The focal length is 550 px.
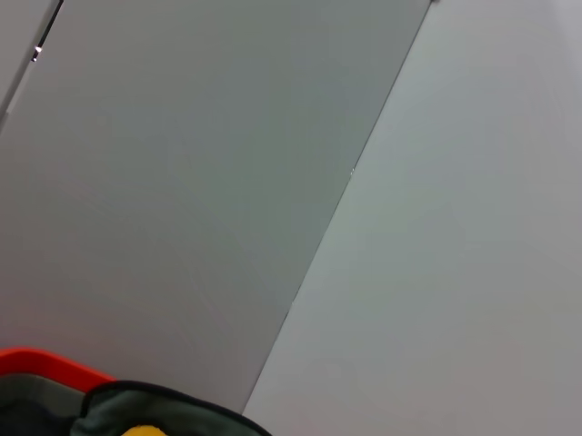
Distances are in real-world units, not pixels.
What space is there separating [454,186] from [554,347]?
0.677ft

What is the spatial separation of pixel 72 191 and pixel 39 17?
0.178m

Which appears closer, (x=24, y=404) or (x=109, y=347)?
(x=24, y=404)

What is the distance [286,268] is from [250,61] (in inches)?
10.52

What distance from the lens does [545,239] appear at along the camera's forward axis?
0.506 metres

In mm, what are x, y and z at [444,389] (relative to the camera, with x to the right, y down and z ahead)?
(139, 161, 526)

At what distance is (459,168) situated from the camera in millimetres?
610

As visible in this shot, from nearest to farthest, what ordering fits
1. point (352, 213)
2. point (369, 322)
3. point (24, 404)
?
point (24, 404) < point (369, 322) < point (352, 213)

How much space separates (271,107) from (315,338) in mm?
292

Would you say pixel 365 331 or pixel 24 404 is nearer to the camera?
pixel 24 404

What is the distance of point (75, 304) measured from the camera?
620mm

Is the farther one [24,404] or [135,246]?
[135,246]

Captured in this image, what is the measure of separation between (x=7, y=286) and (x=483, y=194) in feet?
1.666

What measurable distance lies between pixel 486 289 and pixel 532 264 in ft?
0.162

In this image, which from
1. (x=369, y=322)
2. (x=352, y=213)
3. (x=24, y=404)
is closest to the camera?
(x=24, y=404)

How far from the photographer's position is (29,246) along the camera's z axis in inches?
23.22

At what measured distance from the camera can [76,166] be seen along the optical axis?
1.956ft

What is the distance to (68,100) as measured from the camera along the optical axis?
0.583m

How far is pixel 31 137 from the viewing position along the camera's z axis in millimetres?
574

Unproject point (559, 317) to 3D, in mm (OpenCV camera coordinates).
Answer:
(222, 83, 470)

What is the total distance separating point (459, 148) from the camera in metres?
0.621

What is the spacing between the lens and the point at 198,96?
2.098 ft

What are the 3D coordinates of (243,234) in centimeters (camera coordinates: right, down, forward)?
(-6.8, 1.9, 69.4)
